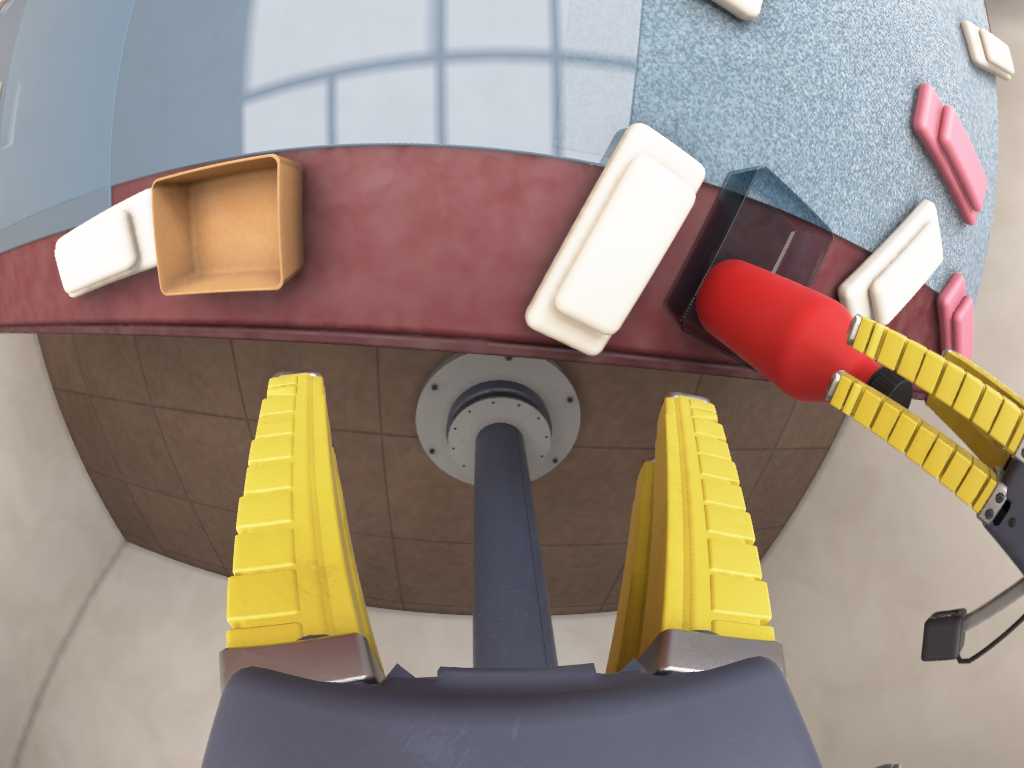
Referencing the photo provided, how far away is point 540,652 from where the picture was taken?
543 millimetres

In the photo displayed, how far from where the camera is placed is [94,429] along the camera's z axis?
122.4 centimetres

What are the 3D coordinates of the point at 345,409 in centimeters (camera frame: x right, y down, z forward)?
(-56.7, 8.7, 126.0)

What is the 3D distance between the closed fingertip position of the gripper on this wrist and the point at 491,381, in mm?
1043

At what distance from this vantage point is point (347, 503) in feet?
4.785

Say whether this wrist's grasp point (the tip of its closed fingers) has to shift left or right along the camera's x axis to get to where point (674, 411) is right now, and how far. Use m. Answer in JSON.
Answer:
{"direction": "right", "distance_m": 0.063}

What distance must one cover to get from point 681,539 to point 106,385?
217.8cm

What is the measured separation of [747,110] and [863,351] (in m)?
0.319

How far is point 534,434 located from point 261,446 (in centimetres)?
111.1

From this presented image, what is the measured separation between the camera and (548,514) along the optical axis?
5.049ft

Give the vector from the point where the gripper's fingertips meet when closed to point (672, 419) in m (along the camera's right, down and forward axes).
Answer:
(0.060, -0.006, -0.022)

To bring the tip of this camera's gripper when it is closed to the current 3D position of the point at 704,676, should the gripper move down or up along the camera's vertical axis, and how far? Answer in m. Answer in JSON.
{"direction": "down", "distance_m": 0.027}

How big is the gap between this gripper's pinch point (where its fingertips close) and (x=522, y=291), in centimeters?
25.4

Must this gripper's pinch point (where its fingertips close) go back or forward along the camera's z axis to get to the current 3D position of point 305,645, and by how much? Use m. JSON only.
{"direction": "back", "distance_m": 0.101}

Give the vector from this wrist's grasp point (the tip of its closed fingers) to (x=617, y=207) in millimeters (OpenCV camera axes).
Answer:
(91, -159, 140)

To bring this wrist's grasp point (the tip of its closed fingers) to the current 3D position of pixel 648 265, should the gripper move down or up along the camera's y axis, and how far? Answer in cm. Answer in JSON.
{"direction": "up", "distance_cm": 11.8}

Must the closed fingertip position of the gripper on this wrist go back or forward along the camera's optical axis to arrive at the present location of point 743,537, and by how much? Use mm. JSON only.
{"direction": "back", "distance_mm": 71}

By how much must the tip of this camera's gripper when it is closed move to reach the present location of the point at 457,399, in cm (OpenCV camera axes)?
(-16.0, 3.0, 105.4)

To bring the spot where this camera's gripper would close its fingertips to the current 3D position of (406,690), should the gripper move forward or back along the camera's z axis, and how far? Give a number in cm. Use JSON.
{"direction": "back", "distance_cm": 10.3}

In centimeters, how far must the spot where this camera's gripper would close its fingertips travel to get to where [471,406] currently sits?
98.4
